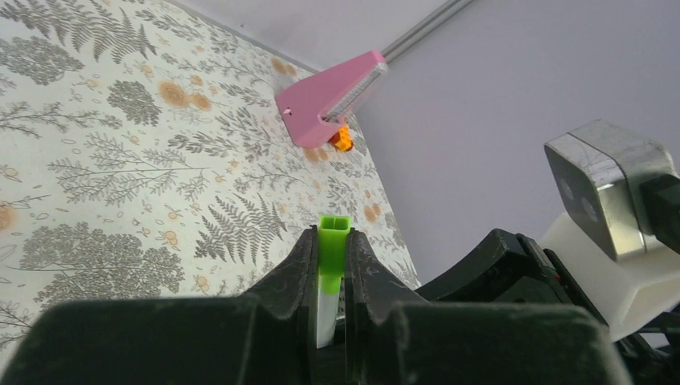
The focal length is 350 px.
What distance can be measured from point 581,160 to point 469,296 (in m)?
0.074

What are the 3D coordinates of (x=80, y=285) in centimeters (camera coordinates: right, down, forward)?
(-22.1, 7.5, 28.8)

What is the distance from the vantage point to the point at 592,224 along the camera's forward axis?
0.422 ft

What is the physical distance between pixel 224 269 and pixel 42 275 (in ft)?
0.550

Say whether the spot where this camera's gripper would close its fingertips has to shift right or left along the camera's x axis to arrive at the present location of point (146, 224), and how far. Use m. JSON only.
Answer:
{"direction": "left", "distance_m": 0.199}

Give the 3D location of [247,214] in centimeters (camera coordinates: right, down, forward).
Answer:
(-12.7, 2.5, 46.6)

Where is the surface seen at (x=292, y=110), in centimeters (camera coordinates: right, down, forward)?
(-8.8, -15.4, 61.9)

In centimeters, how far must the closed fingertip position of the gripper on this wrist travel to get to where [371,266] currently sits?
5.1

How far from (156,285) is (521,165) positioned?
0.693 m

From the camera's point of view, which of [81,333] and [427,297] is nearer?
[81,333]

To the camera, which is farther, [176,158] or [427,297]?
[176,158]

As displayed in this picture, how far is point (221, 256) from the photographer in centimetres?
40.7

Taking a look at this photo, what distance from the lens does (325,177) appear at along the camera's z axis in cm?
65.5

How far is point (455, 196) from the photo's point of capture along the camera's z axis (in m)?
0.792

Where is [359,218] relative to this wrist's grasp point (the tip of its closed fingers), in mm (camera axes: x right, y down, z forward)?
(38, 26, 537)

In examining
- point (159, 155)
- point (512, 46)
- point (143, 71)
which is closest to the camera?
point (159, 155)

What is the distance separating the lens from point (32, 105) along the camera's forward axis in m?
0.318

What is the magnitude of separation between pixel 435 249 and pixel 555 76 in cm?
43.8

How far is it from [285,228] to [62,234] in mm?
269

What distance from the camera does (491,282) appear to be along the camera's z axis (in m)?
0.154

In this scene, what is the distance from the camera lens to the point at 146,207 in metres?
0.361

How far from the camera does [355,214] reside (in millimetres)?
684

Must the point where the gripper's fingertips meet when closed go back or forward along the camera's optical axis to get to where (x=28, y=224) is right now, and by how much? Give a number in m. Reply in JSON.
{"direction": "forward", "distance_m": 0.129}

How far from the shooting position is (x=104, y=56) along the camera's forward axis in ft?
1.307

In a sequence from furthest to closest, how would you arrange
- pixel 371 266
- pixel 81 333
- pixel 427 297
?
pixel 427 297
pixel 371 266
pixel 81 333

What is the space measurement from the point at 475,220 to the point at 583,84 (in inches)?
13.22

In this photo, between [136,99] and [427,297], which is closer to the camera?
[427,297]
